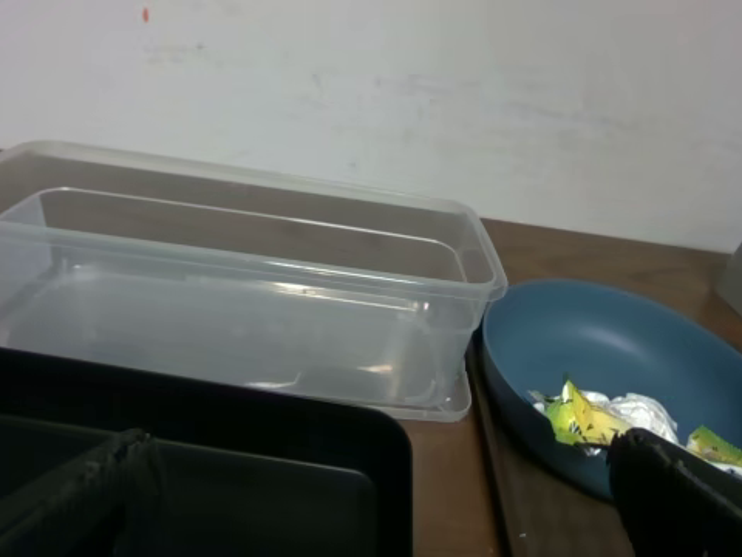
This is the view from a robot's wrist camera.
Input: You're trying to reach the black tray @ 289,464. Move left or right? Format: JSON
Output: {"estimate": "left"}
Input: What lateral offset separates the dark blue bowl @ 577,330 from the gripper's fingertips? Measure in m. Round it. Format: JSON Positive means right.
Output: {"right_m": 0.16}
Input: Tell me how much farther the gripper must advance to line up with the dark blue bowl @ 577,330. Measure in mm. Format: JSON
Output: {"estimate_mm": 284}
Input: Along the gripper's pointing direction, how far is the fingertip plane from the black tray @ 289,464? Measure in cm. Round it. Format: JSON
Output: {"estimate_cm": 14}
